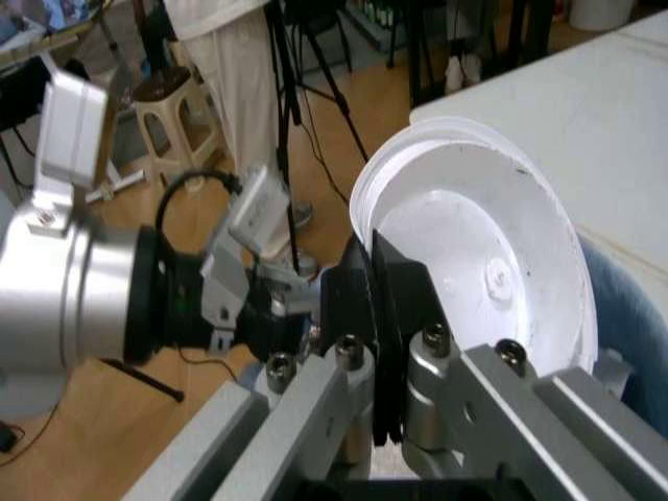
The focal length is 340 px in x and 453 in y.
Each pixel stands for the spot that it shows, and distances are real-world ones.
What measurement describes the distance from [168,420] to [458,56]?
205.5 cm

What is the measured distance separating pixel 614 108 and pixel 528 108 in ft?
0.362

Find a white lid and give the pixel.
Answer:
(475, 282)

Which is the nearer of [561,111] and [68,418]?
[561,111]

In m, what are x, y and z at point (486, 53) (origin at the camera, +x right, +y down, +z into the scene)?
(0.954, -0.904, 2.044)

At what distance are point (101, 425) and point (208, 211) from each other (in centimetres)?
95.1

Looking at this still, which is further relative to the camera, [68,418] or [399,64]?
[399,64]

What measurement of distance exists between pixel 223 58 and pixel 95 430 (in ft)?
3.909

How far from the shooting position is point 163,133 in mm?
2296

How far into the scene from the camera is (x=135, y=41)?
305.2 centimetres

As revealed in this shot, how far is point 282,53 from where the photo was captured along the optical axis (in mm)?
1143

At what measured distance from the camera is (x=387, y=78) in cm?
243.1

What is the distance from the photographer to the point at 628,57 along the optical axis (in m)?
0.557

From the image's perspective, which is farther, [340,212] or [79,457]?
[340,212]

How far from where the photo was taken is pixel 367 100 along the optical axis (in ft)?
7.561

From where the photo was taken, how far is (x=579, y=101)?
1.694 ft

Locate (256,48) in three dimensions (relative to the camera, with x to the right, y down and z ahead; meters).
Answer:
(-0.221, -0.452, 1.000)

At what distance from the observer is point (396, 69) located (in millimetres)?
2490
